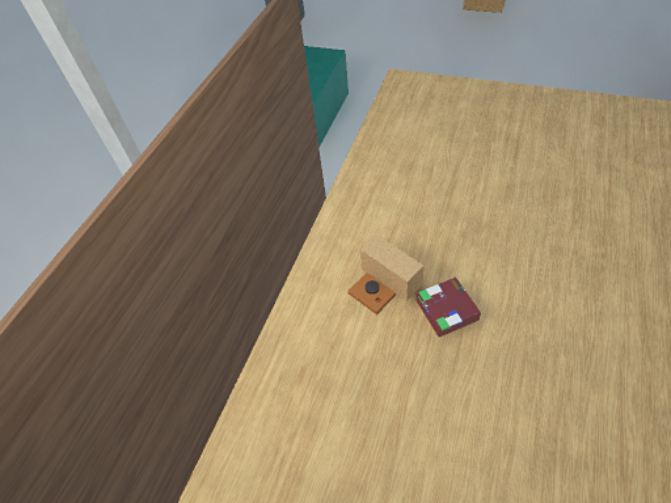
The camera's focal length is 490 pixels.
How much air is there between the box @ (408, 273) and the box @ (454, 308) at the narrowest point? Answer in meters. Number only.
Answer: 0.014
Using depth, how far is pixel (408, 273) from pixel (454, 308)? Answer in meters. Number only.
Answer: 0.120
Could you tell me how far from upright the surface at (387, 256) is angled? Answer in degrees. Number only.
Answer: 89
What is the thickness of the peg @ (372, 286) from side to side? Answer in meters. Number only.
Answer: 0.032
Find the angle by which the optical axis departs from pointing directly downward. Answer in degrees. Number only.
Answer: 38
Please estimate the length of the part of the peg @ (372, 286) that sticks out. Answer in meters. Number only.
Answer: 0.007
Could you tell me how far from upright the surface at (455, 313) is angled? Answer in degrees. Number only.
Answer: 89
